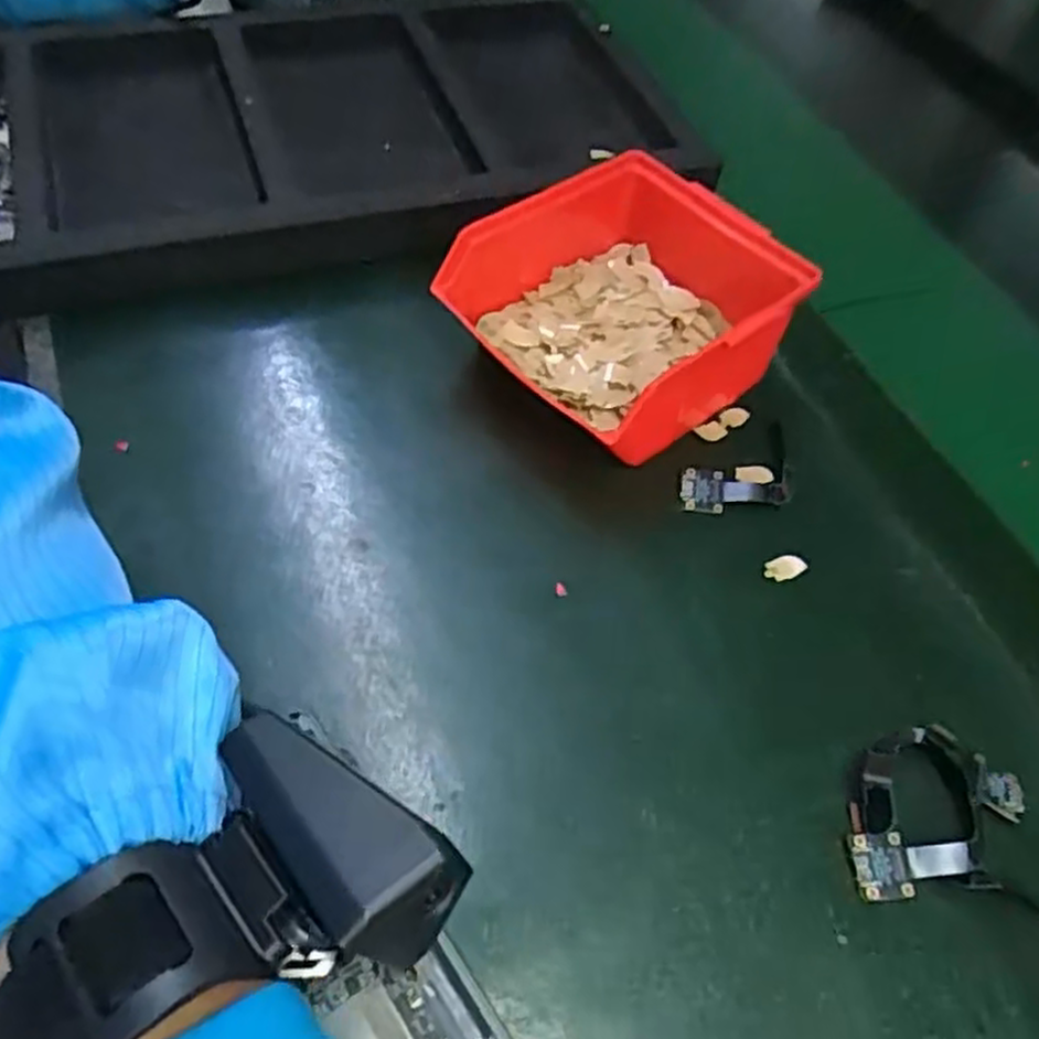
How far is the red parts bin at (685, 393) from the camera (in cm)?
39.3
